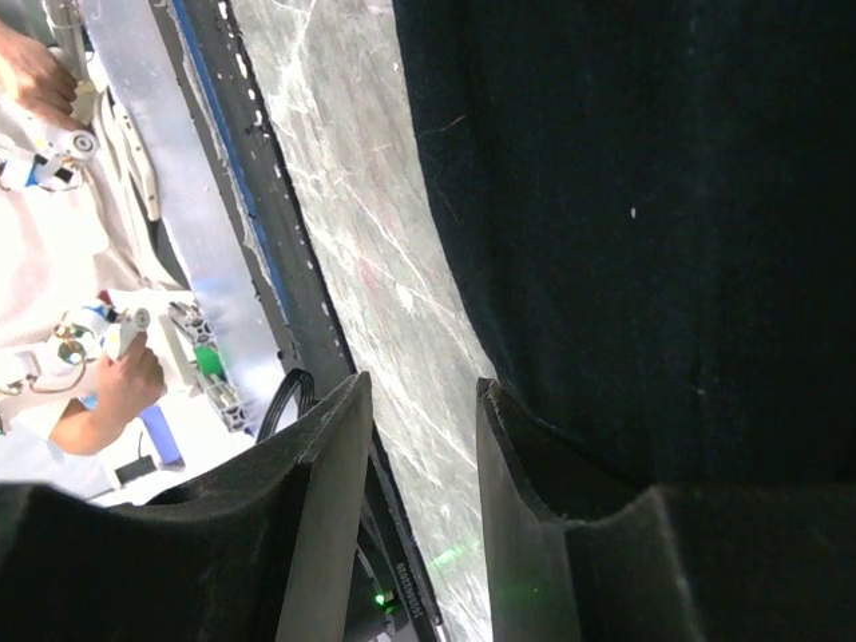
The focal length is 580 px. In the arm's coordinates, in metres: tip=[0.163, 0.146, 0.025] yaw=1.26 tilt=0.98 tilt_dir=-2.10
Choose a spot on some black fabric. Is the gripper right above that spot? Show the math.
Black fabric: pixel (603, 203)
Going straight down, the gripper lands at: (477, 363)
Offset right in the picture ≈ 0.035 m
Offset up in the picture ≈ 0.065 m
Picture right, in the arm's axes = (cos(yaw), sin(yaw)) = (cos(1.26), sin(1.26)) = (0.306, 0.952)
Picture up, in the arm's axes = (-sin(yaw), cos(yaw)) = (-0.952, 0.306)
Move = offset right × picture right + offset up × picture up = 0.035 × (0.306, 0.952) + 0.065 × (-0.952, 0.306) = (-0.051, 0.053) m
Target = tip + move = (0.163, 0.146) + (-0.051, 0.053) = (0.112, 0.199) m
Length of the move = √((-0.051)² + 0.053²) = 0.074 m
Lined up (within 0.02 m)? 0.074 ≥ 0.02, so no
